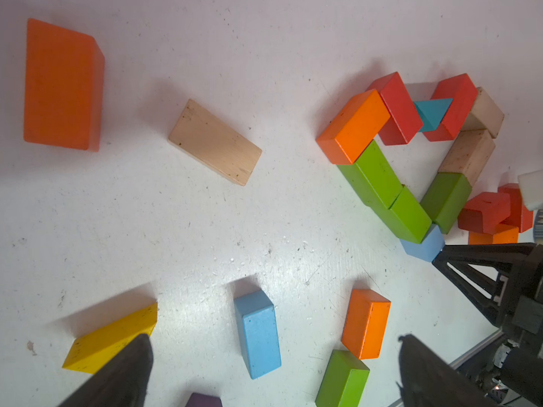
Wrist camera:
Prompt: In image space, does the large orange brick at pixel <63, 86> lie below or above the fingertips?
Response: above

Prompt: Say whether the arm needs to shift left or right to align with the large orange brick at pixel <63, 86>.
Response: left

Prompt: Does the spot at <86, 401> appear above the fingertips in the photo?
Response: no

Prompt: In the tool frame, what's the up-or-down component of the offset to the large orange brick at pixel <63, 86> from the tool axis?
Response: 0.079 meters up

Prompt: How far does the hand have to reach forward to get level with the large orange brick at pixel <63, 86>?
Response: approx. 0.089 meters

